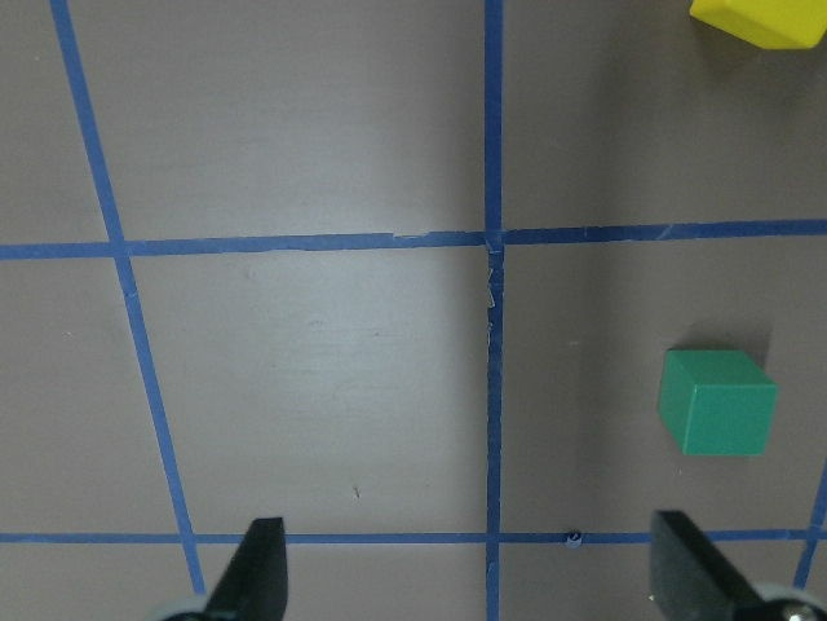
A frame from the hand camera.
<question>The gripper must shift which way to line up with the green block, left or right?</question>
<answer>right</answer>
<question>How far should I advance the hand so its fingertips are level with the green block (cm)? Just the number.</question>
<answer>19.3</answer>
